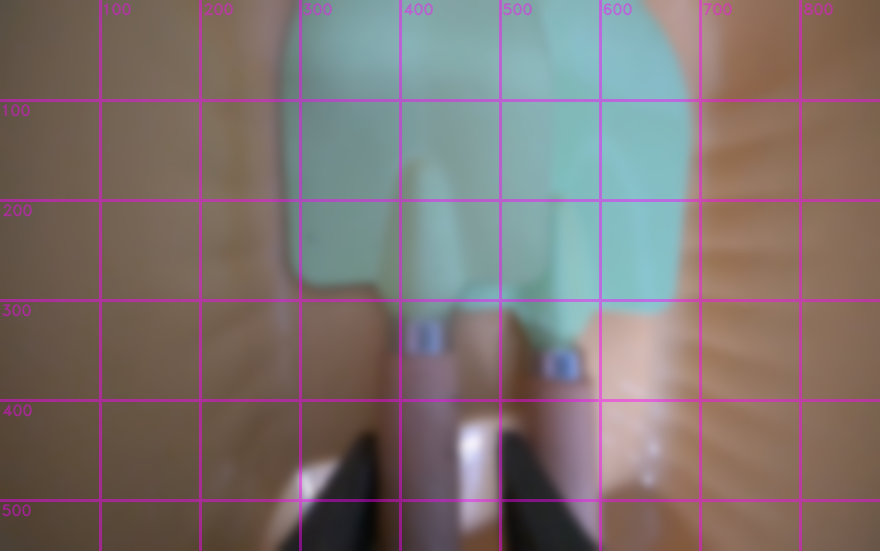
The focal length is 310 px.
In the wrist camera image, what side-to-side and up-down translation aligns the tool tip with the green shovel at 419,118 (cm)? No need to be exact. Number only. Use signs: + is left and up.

1, 9

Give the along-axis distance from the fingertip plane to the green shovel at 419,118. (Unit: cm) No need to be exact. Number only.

3

